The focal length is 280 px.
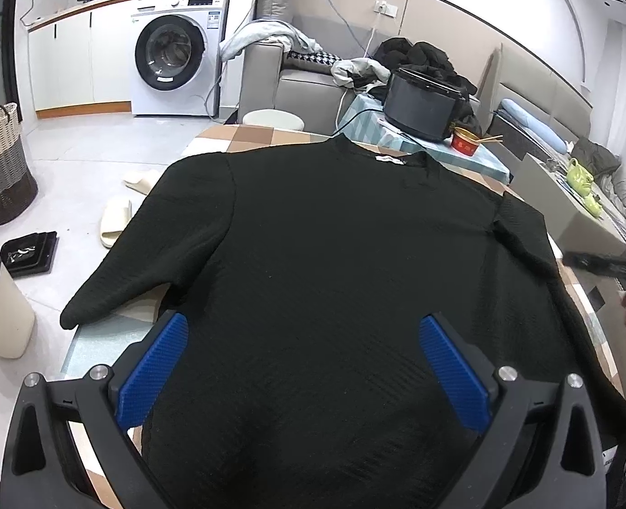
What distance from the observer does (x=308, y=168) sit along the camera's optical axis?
15.08 inches

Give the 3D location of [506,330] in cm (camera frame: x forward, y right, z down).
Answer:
(25.3, 21.7, 9.0)

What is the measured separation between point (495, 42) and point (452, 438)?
3.261 metres

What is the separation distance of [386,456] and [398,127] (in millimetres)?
1020

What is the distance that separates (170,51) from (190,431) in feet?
6.508

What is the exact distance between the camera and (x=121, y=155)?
1187 mm

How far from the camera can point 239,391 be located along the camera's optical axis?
0.173m

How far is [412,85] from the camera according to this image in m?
0.812

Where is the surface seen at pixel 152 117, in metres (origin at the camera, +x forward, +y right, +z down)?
(1.556, -1.123, -0.939)

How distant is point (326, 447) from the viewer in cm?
15.7

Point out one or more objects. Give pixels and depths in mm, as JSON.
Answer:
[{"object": "washing machine", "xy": [174, 66], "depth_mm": 1335}, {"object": "grey sofa", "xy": [302, 84], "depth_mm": 1312}, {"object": "black sweater", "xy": [333, 265], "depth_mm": 270}, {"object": "checked table", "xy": [256, 136], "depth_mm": 448}, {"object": "dark cooker", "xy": [424, 104], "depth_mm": 832}, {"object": "red bowl", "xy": [465, 143], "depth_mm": 915}]

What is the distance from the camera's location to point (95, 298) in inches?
7.27

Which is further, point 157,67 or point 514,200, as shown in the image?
point 157,67

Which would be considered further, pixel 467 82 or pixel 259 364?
pixel 467 82

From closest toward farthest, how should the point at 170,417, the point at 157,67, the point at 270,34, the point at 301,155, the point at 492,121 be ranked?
the point at 170,417
the point at 301,155
the point at 270,34
the point at 157,67
the point at 492,121

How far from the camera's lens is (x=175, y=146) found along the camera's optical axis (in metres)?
1.325

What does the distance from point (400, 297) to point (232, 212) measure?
0.193 meters

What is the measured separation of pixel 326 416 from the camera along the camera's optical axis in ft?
0.568
